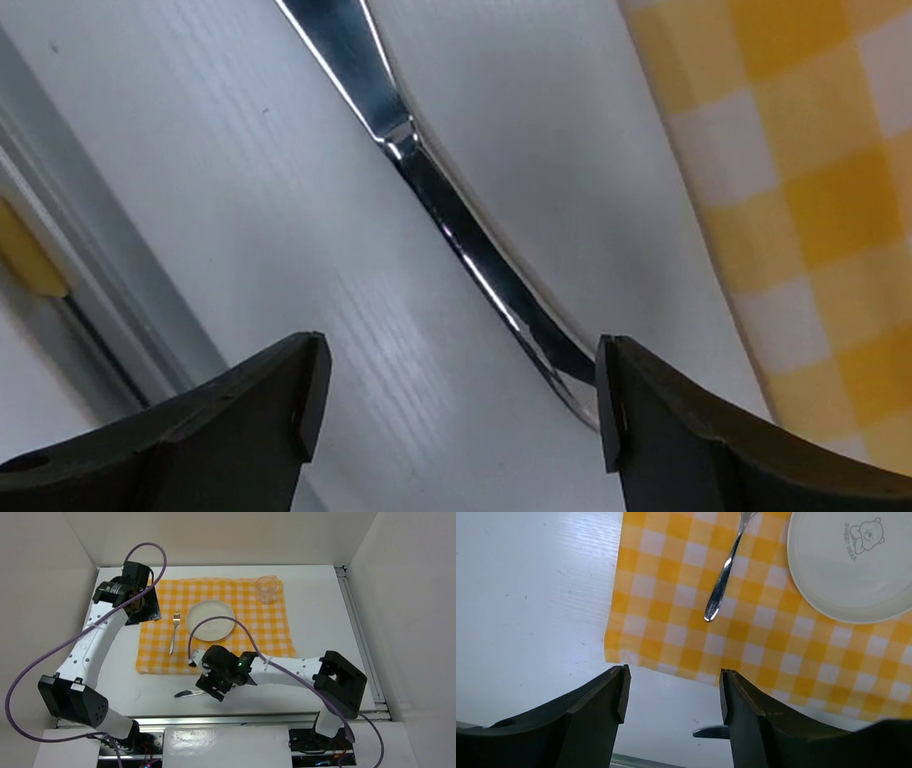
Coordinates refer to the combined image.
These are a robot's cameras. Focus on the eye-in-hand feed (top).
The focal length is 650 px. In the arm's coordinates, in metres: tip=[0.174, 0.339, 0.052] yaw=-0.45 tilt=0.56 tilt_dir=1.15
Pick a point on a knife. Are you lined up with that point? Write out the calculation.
Knife: pixel (330, 25)
Where the gripper would land: (468, 291)
Offset right in the image ≈ -0.033 m
Offset up in the image ≈ 0.072 m
Image right, in the arm's axes = (cos(yaw), sin(yaw)) = (cos(-0.45), sin(-0.45)) = (0.900, -0.435)
Image up, in the arm's axes = (-sin(yaw), cos(yaw)) = (0.435, 0.900)
Move = offset right × image right + offset up × image up = -0.033 × (0.900, -0.435) + 0.072 × (0.435, 0.900) = (0.002, 0.079) m
New position = tip + move = (0.174, 0.339) + (0.002, 0.079) = (0.176, 0.418) m
Distance to move = √(0.002² + 0.079²) = 0.079 m
Lined up (within 0.02 m)? 0.079 ≥ 0.02, so no
